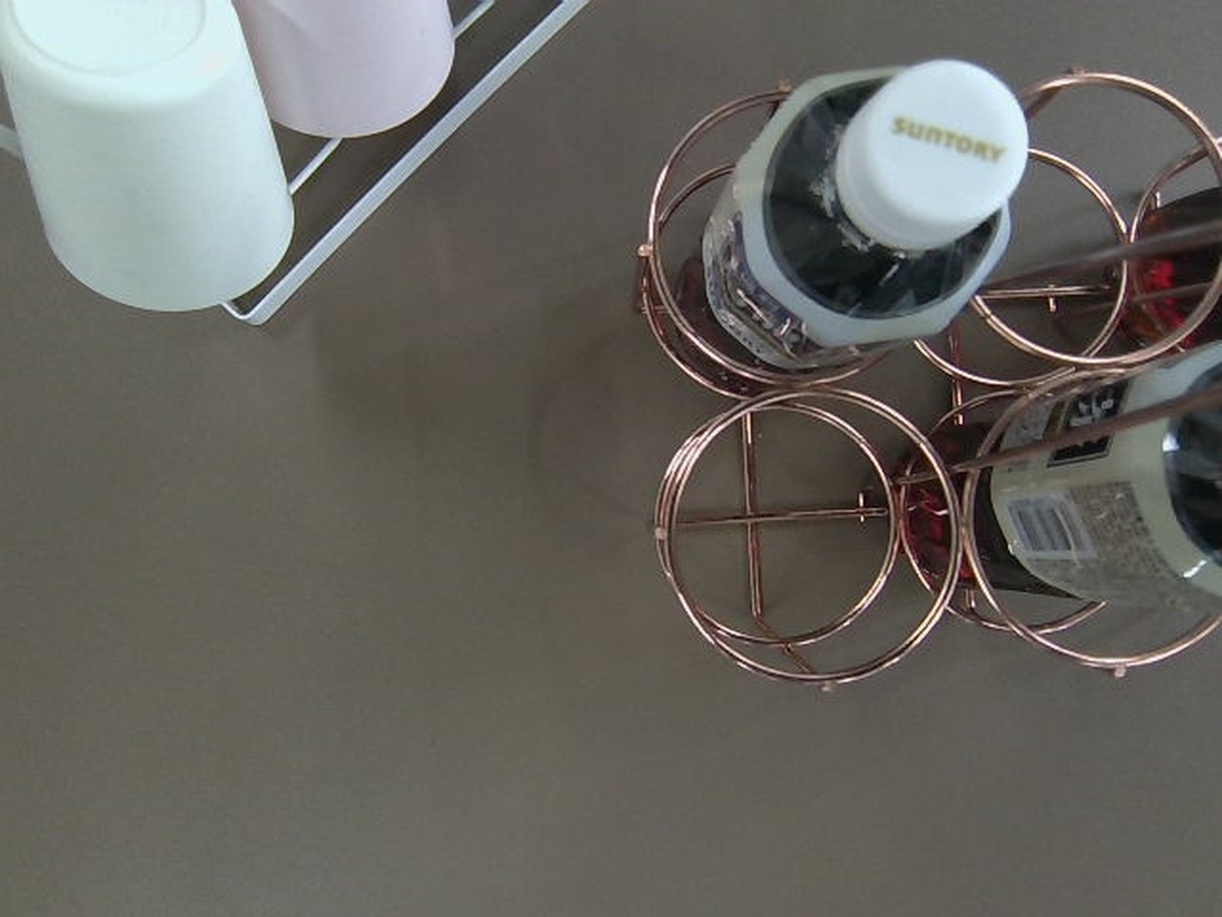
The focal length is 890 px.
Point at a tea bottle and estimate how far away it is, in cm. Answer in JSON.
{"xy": [862, 211], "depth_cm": 15.8}
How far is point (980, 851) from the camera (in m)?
0.366
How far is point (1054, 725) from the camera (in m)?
0.368
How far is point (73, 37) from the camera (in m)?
0.210
